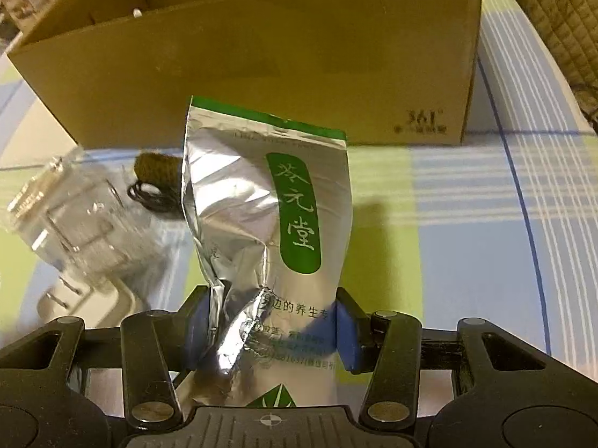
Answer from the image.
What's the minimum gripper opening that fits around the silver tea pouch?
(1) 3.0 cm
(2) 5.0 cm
2
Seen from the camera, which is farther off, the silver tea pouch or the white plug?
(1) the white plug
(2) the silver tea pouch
1
